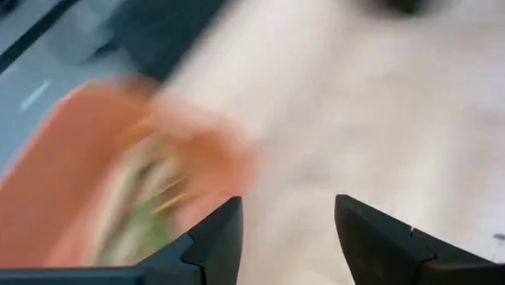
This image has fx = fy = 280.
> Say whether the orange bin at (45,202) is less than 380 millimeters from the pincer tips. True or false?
True.
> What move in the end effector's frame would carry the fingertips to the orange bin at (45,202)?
177 millimeters to the left, then 50 millimeters down, then 87 millimeters forward.
